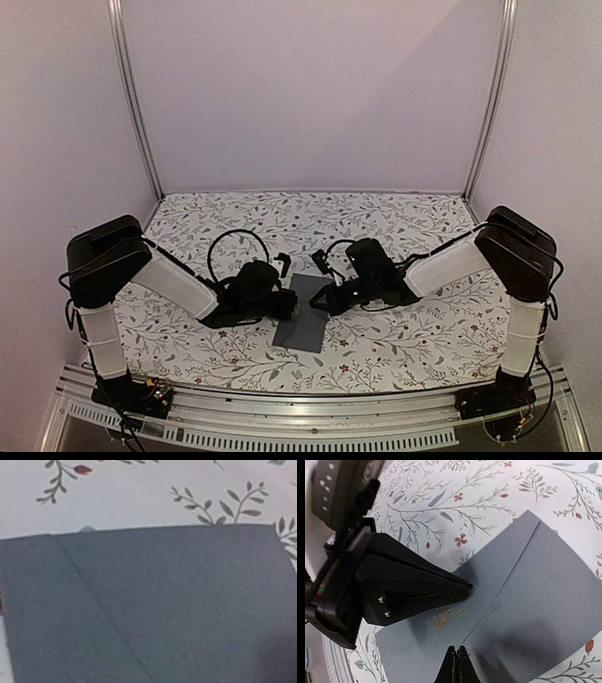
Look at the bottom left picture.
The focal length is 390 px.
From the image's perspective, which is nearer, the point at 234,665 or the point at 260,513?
the point at 234,665

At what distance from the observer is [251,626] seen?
13.1cm

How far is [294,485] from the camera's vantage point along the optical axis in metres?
0.181

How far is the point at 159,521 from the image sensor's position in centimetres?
14.1

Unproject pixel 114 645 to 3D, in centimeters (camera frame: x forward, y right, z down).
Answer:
(11.2, -1.0, 2.1)

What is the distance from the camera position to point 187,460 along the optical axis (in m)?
0.163

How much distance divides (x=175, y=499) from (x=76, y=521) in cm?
4.1

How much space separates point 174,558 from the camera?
0.134m

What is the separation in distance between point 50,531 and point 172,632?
0.051m

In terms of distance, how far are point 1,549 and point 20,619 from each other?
2.4 centimetres

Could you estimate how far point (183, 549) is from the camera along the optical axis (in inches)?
5.42

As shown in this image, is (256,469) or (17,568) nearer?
(17,568)

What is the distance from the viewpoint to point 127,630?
0.379 ft

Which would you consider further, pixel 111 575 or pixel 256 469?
pixel 256 469

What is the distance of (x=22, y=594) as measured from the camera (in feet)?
0.363

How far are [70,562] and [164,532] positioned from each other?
1.44 inches

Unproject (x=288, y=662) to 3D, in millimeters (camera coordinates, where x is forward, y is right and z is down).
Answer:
(129, 50, 32)

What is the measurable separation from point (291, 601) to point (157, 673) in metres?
0.064

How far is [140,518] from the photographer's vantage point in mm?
139

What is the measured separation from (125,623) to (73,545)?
3.1 cm

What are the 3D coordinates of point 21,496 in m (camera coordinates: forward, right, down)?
(0.127, -0.044, -0.027)
